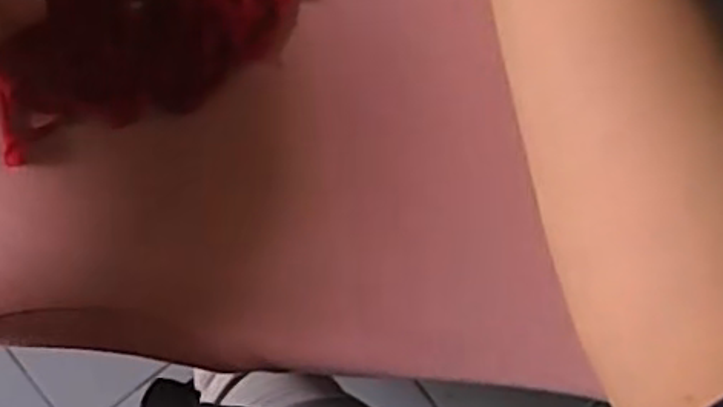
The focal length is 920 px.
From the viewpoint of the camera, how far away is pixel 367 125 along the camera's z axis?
1.058 ft

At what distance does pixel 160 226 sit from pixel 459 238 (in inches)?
3.95

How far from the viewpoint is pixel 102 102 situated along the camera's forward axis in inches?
11.95

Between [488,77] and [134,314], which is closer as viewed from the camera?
[134,314]

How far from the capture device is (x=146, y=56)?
0.31 metres

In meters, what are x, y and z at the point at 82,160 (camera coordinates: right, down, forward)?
(-0.093, -0.015, 0.300)

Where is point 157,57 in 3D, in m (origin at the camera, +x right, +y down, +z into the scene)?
(-0.069, -0.049, 0.308)

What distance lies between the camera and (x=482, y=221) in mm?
321

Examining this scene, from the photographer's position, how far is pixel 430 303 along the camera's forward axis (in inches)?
12.41

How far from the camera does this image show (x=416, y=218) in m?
0.32

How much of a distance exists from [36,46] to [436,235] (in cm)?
14.9

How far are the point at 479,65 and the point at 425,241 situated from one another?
61mm

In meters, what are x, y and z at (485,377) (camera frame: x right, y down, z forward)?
(0.040, 0.057, 0.311)

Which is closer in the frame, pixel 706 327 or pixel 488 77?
pixel 706 327

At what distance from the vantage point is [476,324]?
0.32 meters

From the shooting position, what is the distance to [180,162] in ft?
1.00

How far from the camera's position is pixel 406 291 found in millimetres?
315

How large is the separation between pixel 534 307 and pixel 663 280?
43mm

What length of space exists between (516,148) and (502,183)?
0.041ft

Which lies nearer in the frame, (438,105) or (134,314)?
(134,314)
